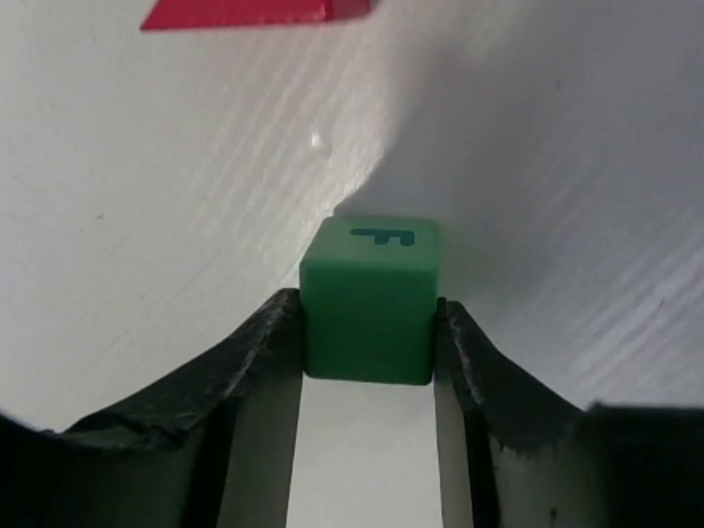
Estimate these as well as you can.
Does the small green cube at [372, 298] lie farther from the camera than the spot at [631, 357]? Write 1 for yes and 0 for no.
0
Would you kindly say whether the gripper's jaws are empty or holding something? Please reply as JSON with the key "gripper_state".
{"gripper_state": "holding something"}
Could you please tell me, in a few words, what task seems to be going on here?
Gripping a small block.
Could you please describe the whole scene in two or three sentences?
A green cube with a dark letter F on one face sits between the two dark jaws of a gripper, above a pale, whitish surface. Part of a red object is visible at the top edge of the photo. A soft shadow covers much of the right side of the surface.
